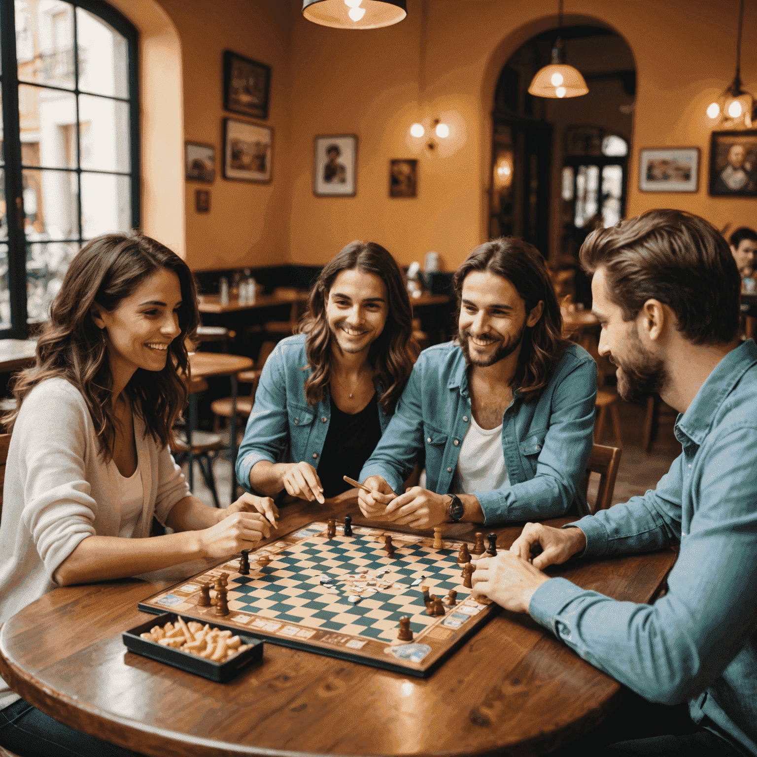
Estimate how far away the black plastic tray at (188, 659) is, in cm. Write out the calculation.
Endpoints: (133, 628), (251, 663)
True size ≈ 18.5 cm
Apparent size = √((251 - 133)² + (663 - 628)²) = 123 px
Focal length ≈ 800 px
Distance = focal length · true size / apparent size = 800 · 18.5 / 123 = 120.3 cm
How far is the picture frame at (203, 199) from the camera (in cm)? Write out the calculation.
Endpoints: (202, 190), (202, 212)
True size ≈ 19.6 cm
Apparent size = 212 - 190 = 22 px
Distance = focal length · true size / apparent size = 800 · 19.6 / 22 = 712.7 cm
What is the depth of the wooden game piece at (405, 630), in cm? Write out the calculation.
Endpoints: (407, 616), (405, 640)
True size ≈ 4.0 cm
Apparent size = √((407 - 405)² + (640 - 616)²) = 24 px
Distance = focal length · true size / apparent size = 800 · 4.0 / 24 = 133.3 cm
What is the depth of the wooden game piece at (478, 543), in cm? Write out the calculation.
Endpoints: (481, 532), (476, 554)
True size ≈ 4.9 cm
Apparent size = √((481 - 476)² + (554 - 532)²) = 23 px
Distance = focal length · true size / apparent size = 800 · 4.9 / 23 = 170.4 cm
